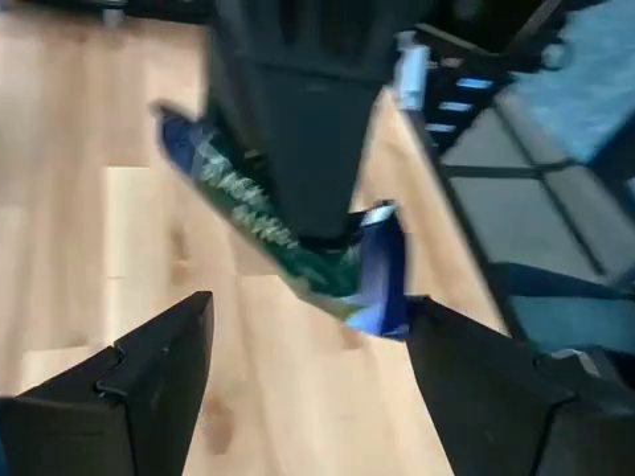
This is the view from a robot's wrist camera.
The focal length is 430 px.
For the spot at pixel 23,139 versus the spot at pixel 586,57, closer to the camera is the spot at pixel 23,139.
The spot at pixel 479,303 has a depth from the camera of 38.6 centimeters.
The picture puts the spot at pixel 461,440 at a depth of 8.4 centimeters.
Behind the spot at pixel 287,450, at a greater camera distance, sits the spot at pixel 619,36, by 180.9 centimeters.
